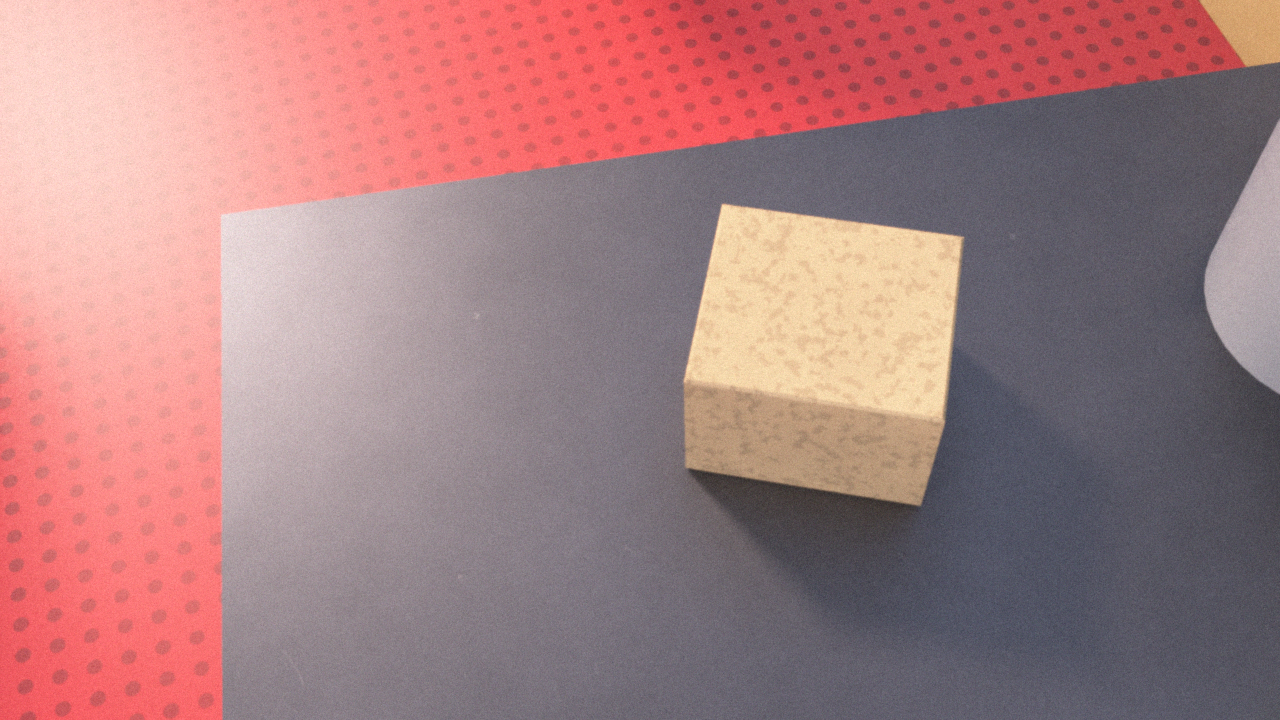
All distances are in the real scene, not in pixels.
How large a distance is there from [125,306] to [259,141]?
2.89 inches

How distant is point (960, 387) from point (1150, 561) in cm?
7.1

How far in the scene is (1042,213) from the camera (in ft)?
1.486

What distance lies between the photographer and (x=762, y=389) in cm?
36.7

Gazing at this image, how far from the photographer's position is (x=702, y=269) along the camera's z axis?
0.446m

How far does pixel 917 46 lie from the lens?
495 mm

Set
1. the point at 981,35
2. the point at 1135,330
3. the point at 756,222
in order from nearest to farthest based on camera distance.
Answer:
the point at 756,222
the point at 1135,330
the point at 981,35

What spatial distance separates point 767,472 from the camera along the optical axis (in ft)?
1.319

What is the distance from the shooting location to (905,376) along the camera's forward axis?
367mm

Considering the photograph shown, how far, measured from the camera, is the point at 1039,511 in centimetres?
39.9

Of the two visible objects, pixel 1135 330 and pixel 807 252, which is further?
pixel 1135 330

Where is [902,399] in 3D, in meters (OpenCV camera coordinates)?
(0.066, 0.010, 0.364)

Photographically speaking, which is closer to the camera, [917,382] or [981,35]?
[917,382]

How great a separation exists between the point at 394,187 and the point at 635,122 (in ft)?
0.271

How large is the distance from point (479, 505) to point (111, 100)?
0.208m

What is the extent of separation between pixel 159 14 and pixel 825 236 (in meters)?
0.270

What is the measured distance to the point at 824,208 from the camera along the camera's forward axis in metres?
0.457

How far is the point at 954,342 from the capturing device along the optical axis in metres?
0.429

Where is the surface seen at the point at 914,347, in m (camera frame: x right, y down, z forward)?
(0.071, -0.003, 0.372)

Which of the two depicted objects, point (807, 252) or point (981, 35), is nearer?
point (807, 252)

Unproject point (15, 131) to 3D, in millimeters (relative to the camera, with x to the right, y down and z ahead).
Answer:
(-212, -77, 490)

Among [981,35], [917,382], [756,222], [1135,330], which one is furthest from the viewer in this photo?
[981,35]

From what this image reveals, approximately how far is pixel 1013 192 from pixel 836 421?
5.12 inches
